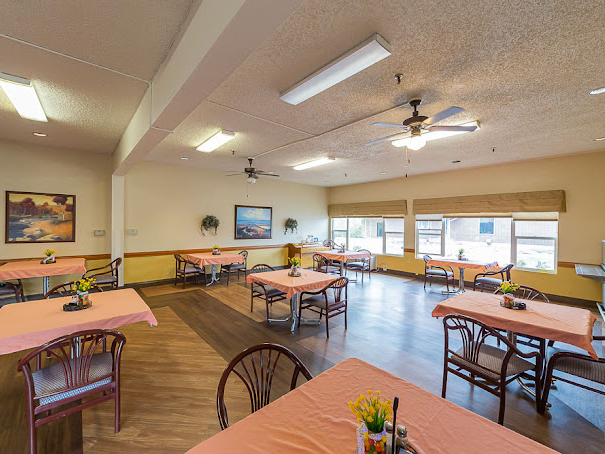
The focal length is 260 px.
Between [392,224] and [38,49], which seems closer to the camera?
[38,49]

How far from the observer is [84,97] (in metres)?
2.95

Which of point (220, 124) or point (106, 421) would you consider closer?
point (106, 421)

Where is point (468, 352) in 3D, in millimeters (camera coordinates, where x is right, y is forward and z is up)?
(1363, 2143, -1029)

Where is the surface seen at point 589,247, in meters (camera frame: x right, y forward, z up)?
(5.32, 4.83, -0.38)

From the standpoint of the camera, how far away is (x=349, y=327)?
382 centimetres

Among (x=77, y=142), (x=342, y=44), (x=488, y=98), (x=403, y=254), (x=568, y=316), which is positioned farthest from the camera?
(x=403, y=254)

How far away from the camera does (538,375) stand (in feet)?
6.97

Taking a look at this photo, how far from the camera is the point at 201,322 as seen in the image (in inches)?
156

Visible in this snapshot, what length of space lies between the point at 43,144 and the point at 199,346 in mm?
4943

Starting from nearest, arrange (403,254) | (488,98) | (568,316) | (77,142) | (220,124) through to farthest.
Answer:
1. (568,316)
2. (488,98)
3. (220,124)
4. (77,142)
5. (403,254)

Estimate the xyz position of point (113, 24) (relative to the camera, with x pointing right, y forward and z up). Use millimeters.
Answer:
(-1348, 1875, 1447)

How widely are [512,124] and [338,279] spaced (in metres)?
3.13

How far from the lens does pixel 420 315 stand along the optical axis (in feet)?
14.3

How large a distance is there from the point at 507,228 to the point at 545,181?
3.90 feet

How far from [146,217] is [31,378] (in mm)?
5013

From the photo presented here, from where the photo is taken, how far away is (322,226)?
9.69 metres

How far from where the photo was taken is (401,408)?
1154mm

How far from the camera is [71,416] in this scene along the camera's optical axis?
2050mm

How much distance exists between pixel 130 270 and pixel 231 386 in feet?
15.2

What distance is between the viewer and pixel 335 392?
4.16ft

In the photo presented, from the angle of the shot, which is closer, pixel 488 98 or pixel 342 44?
pixel 342 44

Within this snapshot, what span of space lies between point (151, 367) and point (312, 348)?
5.74 feet
